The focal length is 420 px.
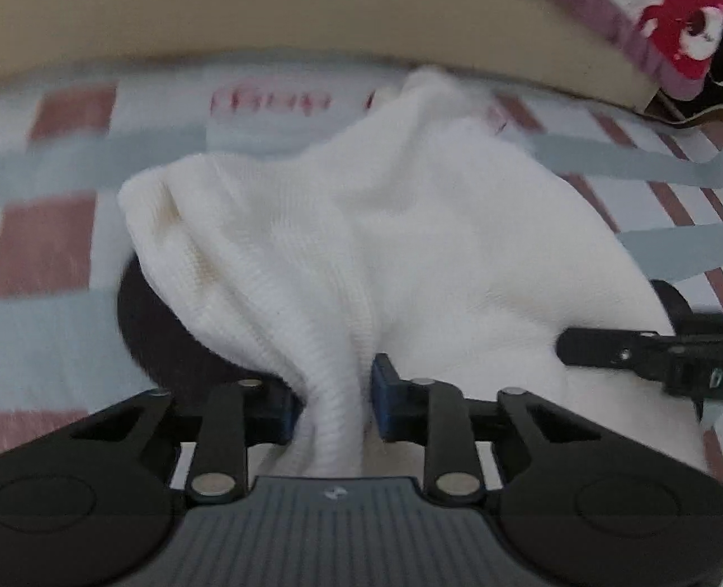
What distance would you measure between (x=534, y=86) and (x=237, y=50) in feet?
1.231

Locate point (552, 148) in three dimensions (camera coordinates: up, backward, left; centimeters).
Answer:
(15.6, -41.1, -21.3)

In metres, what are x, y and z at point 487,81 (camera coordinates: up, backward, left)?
(0.252, -0.445, -0.156)

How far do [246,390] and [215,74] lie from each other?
333 millimetres

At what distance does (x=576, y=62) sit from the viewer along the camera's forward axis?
44.7 centimetres

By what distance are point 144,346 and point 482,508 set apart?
0.550ft

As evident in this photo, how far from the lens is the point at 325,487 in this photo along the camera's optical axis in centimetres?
6.2

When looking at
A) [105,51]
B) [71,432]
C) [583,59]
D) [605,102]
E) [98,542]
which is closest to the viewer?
[98,542]

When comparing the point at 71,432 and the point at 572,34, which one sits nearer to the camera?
the point at 71,432

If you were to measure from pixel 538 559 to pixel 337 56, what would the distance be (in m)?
0.427

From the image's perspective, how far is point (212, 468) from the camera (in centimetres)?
6.6

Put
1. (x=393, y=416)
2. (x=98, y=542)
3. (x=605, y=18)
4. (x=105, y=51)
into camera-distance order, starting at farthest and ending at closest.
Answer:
1. (x=605, y=18)
2. (x=105, y=51)
3. (x=393, y=416)
4. (x=98, y=542)

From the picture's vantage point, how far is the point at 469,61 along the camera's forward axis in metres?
0.415

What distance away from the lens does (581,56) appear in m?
0.435

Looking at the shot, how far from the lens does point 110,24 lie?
26.0cm

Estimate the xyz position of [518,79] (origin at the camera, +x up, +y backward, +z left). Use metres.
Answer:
(0.264, -0.454, -0.201)

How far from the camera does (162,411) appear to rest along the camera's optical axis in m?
0.083

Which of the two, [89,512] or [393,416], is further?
[393,416]

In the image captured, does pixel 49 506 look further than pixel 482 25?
No

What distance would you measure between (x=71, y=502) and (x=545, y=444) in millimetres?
84

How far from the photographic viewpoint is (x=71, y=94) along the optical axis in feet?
0.897

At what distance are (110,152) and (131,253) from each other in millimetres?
100

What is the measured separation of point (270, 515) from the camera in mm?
55
